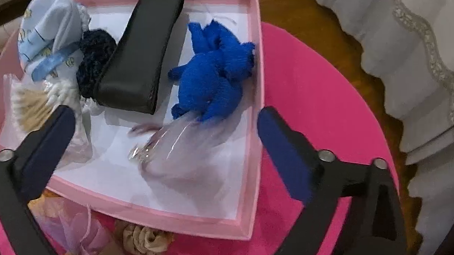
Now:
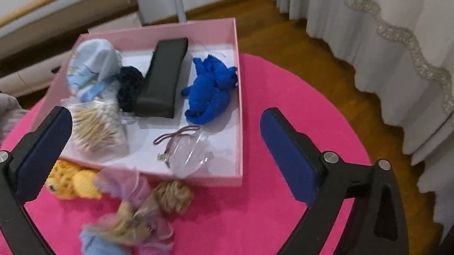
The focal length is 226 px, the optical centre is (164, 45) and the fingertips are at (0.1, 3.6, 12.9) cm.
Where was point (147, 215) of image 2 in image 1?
out of view
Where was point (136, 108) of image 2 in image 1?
[99, 97]
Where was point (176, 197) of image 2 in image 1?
[147, 248]
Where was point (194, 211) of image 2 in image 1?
[175, 252]
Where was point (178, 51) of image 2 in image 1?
[169, 12]
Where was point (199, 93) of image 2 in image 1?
[197, 86]
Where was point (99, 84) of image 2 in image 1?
[55, 55]
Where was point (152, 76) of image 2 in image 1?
[127, 48]
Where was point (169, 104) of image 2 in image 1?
[147, 96]
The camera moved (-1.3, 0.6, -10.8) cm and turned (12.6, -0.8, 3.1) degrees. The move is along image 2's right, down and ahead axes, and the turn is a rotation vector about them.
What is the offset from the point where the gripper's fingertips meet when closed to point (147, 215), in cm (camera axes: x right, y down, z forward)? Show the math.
Same point in image 1: out of view, so can't triangulate
Estimated depth: about 16.2 cm
Right of the camera: about -1.5 cm
Down from the camera: about 15.4 cm
From the fingertips = (right, down, depth) - fingertips = (-1.5, 15.4, 16.2) - (0.1, 3.6, 12.9) = (-1.6, 11.8, 3.3) cm
Between the fingers? no
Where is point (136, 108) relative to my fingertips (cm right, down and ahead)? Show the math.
Same point in image 1: (99, 97)
Lens distortion: small
Without the rotation = (99, 97) rotated by (-12.6, 0.8, -3.1) degrees = (102, 156)
Disparity in y = 156 - 108 = 48 px
Pixels from centre = 156 - 45 = 111 px
Depth = (focal length * move down - pixels from centre * move ahead) / disparity = (226 * 0.6 - 111 * (-10.8)) / 48 = (135.6 - (-1198.8)) / 48 = 1334.4 / 48 = 27.8 cm
Right of the camera: about -3.6 cm
Down from the camera: about 8.0 cm
From the fingertips = (right, down, depth) - fingertips = (-3.6, 8.0, 27.8) - (0.1, 3.6, 12.9) = (-3.7, 4.4, 14.9) cm
Between the fingers? no
